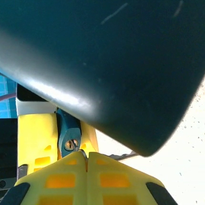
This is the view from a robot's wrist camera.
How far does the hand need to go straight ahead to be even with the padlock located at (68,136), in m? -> About 0.018 m.
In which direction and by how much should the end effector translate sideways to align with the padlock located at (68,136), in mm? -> Should be 11 mm left.
